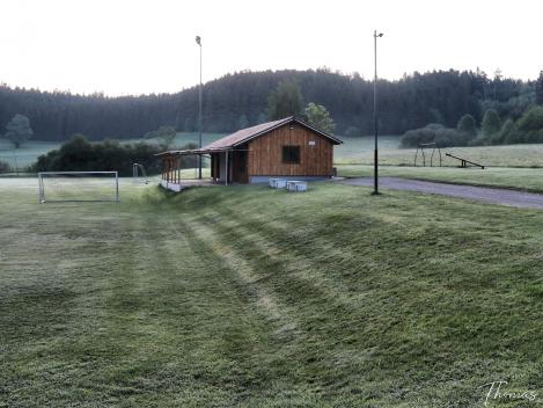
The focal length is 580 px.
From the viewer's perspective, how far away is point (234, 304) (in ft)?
42.4

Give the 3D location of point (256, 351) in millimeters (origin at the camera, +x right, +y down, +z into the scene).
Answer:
(-258, 2518, 9969)

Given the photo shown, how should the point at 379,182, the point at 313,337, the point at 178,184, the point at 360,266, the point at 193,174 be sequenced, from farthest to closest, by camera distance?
the point at 193,174, the point at 178,184, the point at 379,182, the point at 360,266, the point at 313,337

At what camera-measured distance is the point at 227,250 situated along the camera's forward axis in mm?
18838

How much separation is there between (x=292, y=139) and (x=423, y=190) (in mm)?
17517

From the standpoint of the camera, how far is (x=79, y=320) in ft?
37.5

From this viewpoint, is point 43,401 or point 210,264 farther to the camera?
point 210,264

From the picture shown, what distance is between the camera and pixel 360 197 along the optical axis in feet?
78.4

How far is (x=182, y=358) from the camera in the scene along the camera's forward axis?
9594 mm

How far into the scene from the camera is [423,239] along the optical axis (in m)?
14.2

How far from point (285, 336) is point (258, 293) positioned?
3108 mm

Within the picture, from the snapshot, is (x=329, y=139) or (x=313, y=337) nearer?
(x=313, y=337)

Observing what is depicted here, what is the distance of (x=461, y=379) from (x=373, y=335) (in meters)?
2.24

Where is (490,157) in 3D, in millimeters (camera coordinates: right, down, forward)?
(24648, -5289, 65813)

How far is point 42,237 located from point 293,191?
13099 mm

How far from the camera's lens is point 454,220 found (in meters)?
15.9

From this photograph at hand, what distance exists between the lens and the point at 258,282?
14655 mm

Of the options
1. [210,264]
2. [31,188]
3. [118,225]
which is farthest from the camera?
[31,188]

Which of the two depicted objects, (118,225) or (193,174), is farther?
(193,174)

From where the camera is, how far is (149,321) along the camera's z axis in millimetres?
11446

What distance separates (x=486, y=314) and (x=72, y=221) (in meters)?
21.0

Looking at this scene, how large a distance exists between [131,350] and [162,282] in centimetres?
484

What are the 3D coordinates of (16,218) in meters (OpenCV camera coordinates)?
(-12.07, 0.68, 27.42)
